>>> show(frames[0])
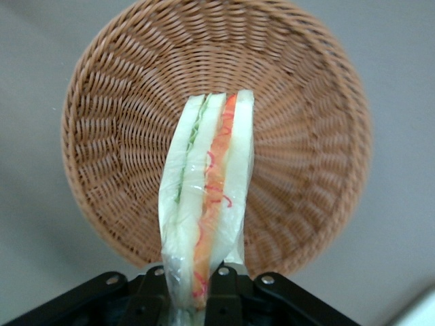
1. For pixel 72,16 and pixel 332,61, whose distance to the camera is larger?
pixel 72,16
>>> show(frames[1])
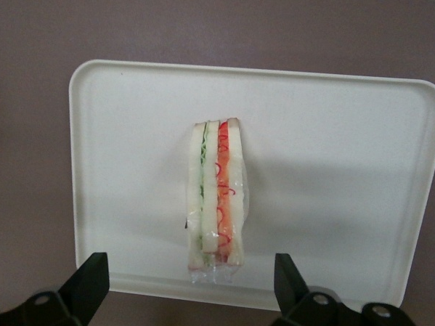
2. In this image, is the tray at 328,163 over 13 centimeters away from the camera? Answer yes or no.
yes
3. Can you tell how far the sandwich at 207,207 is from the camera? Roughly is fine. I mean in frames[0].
14 centimeters
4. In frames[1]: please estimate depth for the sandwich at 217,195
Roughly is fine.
24 centimeters
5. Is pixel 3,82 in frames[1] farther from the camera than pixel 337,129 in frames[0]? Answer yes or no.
yes
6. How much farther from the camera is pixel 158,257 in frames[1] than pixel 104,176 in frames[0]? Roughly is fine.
5 centimeters
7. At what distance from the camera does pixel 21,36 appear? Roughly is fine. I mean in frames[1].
30 centimeters
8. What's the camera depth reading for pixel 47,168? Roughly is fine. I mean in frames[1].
32 centimeters
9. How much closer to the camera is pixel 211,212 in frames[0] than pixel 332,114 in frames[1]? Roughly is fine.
15 centimeters
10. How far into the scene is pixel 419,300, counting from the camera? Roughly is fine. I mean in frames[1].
32 centimeters
